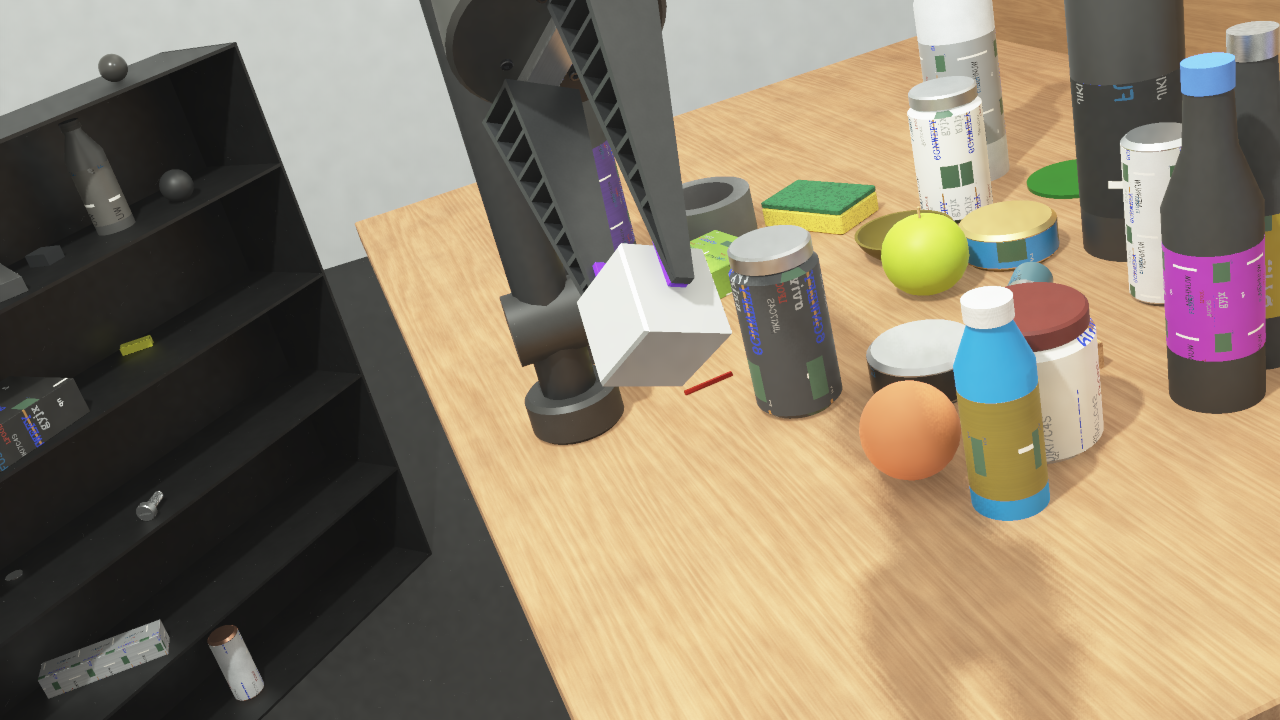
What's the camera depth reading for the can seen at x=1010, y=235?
roughly 105 cm
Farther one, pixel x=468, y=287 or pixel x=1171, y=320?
pixel x=468, y=287
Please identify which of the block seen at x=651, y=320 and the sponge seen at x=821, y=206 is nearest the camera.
the block
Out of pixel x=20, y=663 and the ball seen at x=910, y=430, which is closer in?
the ball seen at x=910, y=430
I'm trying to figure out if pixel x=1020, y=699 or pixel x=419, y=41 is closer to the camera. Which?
pixel x=1020, y=699
